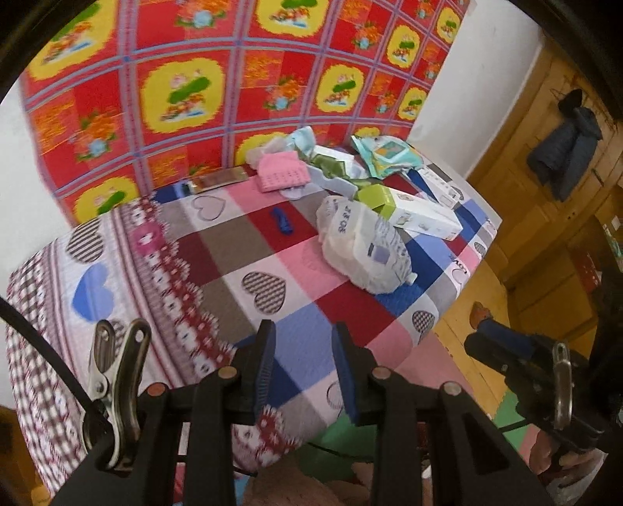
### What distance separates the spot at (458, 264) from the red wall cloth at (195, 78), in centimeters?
Roughly 51 centimeters

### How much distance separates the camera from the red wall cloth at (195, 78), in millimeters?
Roughly 214 millimeters

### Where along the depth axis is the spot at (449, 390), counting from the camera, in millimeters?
Roughly 61 millimeters

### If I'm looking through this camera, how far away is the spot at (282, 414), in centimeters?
Roughly 20 centimeters

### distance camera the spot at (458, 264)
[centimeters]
Roughly 37 centimeters

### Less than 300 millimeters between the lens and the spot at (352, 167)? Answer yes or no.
No

